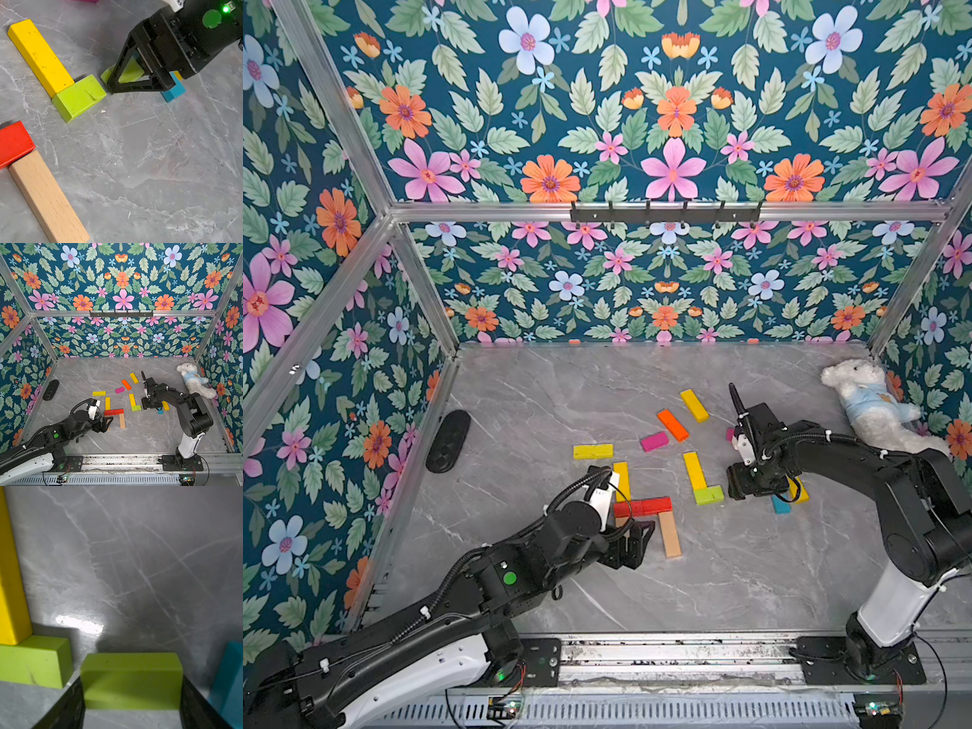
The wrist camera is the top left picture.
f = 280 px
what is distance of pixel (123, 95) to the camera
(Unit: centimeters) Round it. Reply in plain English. The range from the camera to pixel (123, 95) is 37 centimeters.
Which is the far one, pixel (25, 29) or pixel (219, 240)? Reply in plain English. Of the pair pixel (25, 29) and pixel (219, 240), the one farther out is pixel (219, 240).
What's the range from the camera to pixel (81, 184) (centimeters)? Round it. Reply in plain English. The camera sees pixel (81, 184) at a depth of 28 centimeters.
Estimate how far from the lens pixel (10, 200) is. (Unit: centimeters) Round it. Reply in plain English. Pixel (10, 200) sits 23 centimeters from the camera.
